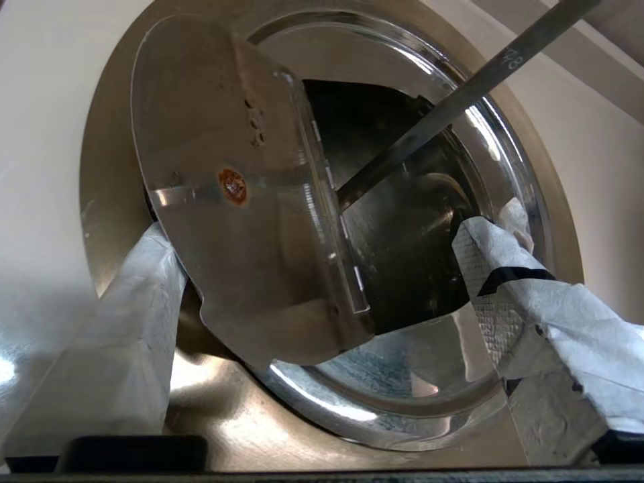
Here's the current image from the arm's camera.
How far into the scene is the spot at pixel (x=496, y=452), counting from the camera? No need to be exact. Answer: Depth: 0.19 m.
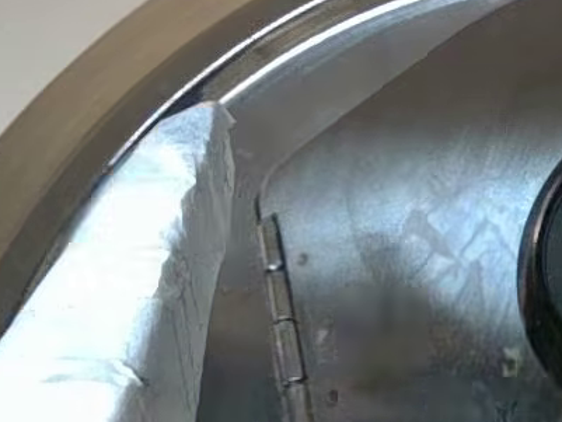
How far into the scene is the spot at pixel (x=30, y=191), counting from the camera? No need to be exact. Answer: Depth: 0.22 m.
